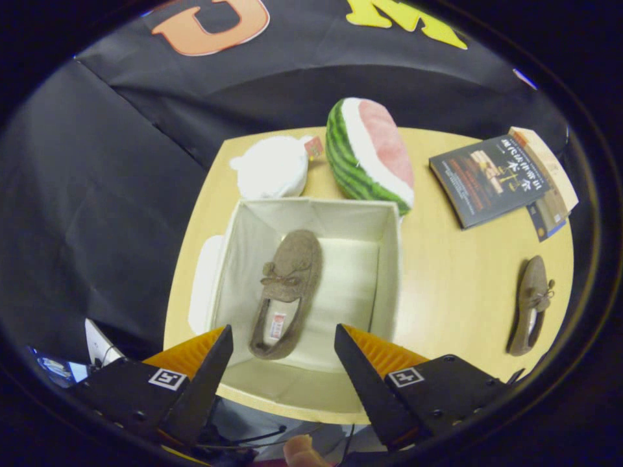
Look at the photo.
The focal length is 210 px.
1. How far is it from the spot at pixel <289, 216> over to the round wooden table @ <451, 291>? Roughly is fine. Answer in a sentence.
A straight line from the spot at pixel <289, 216> to the round wooden table @ <451, 291> would be 323 mm long.
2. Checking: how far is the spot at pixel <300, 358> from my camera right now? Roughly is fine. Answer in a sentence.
The distance between the camera and the spot at pixel <300, 358> comes out to 294 mm.
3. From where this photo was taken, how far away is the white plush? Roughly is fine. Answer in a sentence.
Relative to the camera, the white plush sits at a depth of 356 mm.
